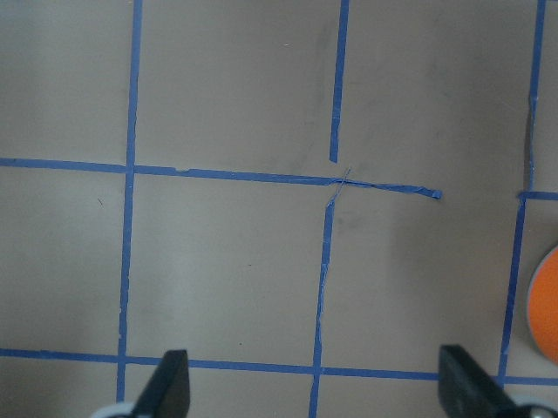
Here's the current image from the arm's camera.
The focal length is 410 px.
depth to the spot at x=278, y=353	51cm
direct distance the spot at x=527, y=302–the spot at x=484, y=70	29cm
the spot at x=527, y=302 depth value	49cm
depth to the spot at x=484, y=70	48cm
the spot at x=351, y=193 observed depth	49cm
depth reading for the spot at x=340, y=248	50cm
